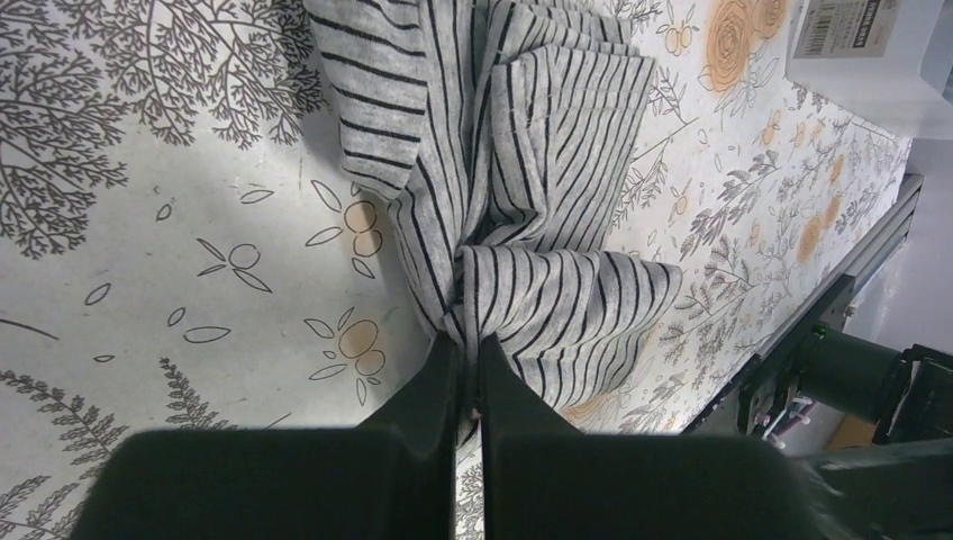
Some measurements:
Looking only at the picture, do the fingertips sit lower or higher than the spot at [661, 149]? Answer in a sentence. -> The fingertips are lower in the picture.
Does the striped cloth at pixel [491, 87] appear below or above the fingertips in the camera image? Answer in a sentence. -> In the camera image, the striped cloth at pixel [491, 87] is above the fingertips.
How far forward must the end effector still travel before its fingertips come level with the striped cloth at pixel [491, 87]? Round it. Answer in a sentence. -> The approach depth from the fingertips to the striped cloth at pixel [491, 87] is about 4 centimetres.
